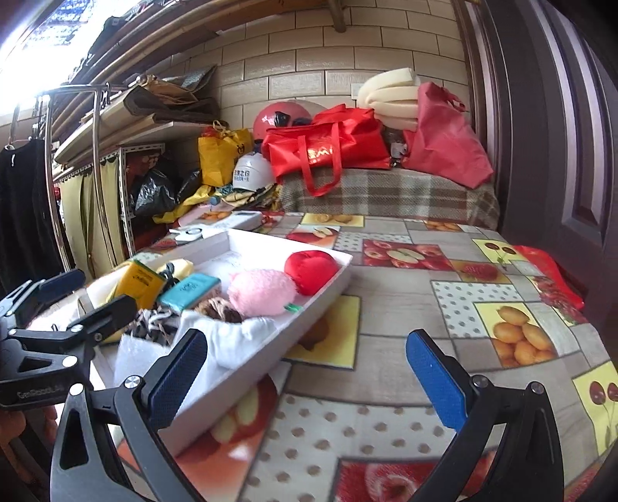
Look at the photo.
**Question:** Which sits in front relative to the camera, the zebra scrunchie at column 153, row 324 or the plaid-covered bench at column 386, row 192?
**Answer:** The zebra scrunchie, by the look of it.

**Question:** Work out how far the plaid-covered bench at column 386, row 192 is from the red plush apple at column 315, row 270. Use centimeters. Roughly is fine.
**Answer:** ~52 cm

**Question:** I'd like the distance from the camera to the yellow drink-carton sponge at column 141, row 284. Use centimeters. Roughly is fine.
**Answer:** Approximately 22 cm.

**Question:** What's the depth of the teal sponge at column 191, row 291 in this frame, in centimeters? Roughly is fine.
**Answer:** Approximately 25 cm.

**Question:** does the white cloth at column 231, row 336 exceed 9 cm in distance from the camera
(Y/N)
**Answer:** Y

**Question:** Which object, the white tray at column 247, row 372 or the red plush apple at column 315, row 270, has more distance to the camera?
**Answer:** That would be the red plush apple.

